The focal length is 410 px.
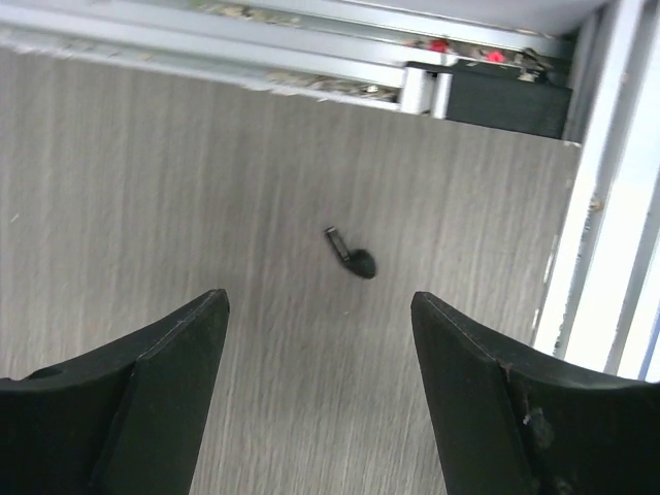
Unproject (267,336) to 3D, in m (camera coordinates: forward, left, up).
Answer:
(0.214, 0.030, -0.045)

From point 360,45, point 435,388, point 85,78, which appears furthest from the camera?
point 360,45

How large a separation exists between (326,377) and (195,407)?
4.44 inches

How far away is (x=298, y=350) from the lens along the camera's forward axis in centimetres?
21.5

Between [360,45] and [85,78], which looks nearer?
[85,78]

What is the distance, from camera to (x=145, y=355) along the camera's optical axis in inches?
3.40

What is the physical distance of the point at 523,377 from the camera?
0.070 m

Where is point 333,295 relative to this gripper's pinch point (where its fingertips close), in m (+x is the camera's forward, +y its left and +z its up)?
(0.061, -0.007, -0.005)

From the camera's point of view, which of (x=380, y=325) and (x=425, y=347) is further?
(x=380, y=325)

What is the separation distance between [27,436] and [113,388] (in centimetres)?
1.8

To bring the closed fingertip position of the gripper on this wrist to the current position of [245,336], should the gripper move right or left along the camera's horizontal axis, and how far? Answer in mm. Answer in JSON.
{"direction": "left", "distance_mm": 39}

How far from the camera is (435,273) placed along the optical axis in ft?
0.683

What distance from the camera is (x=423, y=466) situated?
22.5cm

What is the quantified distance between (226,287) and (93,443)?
5.80 inches

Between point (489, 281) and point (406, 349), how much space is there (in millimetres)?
56

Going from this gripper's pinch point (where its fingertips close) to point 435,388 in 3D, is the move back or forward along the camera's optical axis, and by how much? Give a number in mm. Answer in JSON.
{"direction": "back", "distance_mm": 31}

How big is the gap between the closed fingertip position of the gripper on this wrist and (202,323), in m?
0.045

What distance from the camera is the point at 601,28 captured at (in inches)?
7.70

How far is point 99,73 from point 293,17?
103 mm

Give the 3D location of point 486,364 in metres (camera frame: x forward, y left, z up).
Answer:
(0.082, -0.033, -0.023)

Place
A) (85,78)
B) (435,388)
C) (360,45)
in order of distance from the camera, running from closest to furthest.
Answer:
(435,388) < (85,78) < (360,45)

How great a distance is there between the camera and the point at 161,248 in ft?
0.683

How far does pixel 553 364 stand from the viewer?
0.080 m

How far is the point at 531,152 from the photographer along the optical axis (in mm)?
198

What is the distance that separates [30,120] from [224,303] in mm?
147

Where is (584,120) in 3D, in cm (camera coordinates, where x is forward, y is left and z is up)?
(19.8, -12.9, 6.5)
